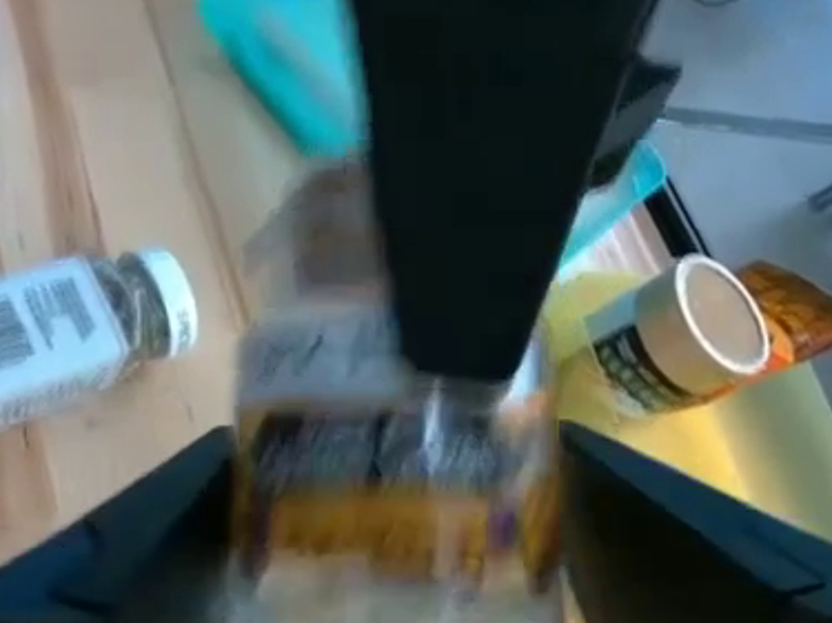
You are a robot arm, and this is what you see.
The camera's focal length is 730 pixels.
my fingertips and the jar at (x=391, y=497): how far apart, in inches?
1.3 inches
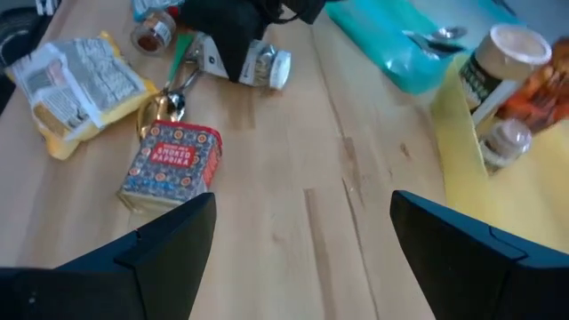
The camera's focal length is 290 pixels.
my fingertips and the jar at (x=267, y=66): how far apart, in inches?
10.1 inches
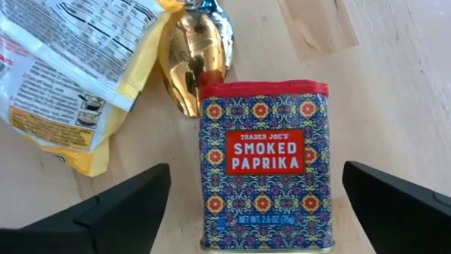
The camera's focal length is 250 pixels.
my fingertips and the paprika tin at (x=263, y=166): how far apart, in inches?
0.2 inches
